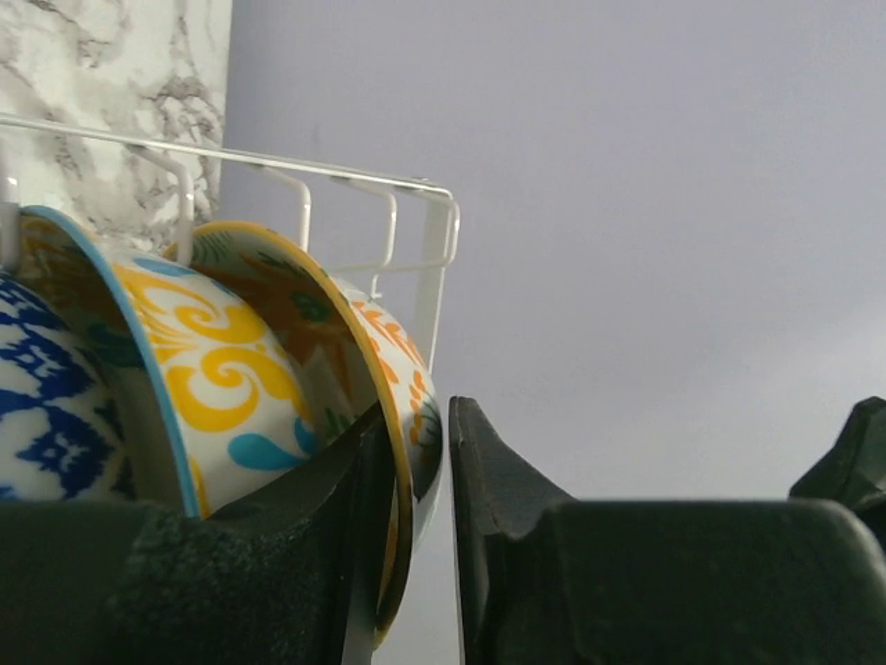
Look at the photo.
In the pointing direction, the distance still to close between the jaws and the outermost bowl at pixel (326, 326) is 1 centimeter.
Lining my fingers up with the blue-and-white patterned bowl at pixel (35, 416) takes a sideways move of 5 centimeters left.
